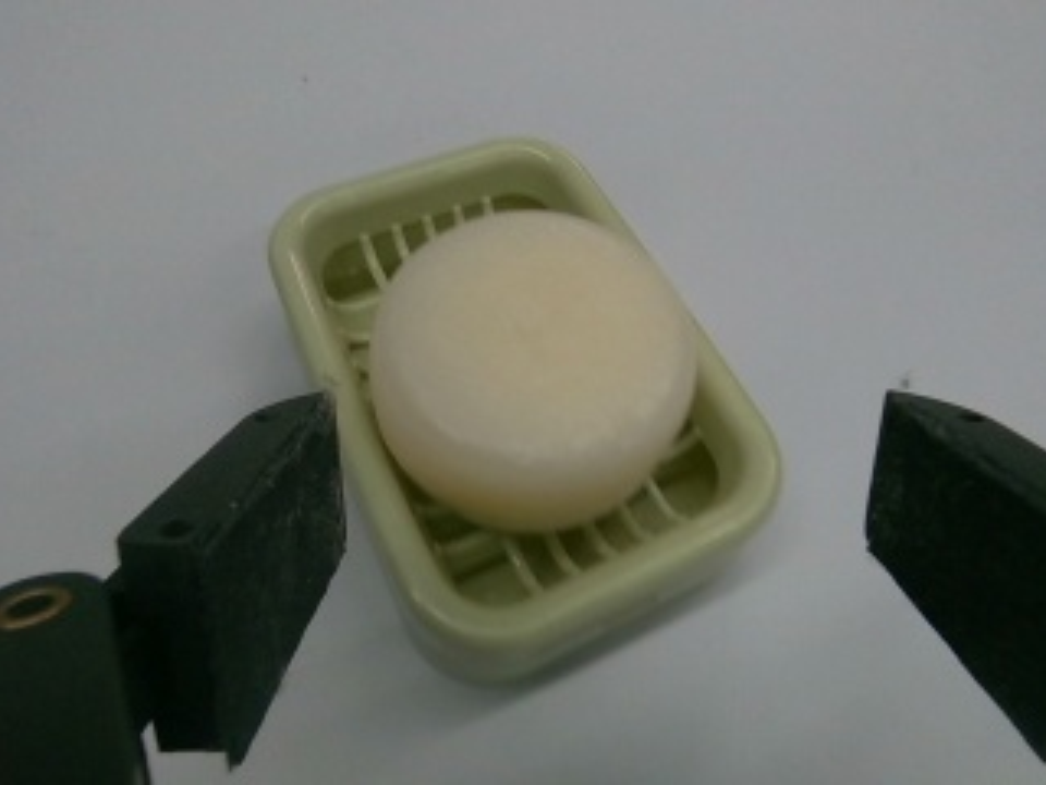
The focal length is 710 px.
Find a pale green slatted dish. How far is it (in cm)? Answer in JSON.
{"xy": [475, 610], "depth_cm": 13.1}
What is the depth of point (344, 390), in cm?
15.2
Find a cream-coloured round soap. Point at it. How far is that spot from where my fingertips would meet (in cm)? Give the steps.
Where the fingertips would meet: at (590, 440), depth: about 11.4 cm
Cream-coloured round soap: at (531, 335), depth: about 14.7 cm
Ahead = object depth - fingertip depth = 14.7 - 11.4 = 3.3 cm
Right of the fingertips: about -0.9 cm
Down from the fingertips: about -1.9 cm
Straight-line distance = sqrt(ahead^2 + right^2 + down^2) = sqrt(3.3^2 + (-0.9)^2 + (-1.9)^2) = 3.9 cm
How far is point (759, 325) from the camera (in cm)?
20.6
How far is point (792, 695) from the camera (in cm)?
15.5
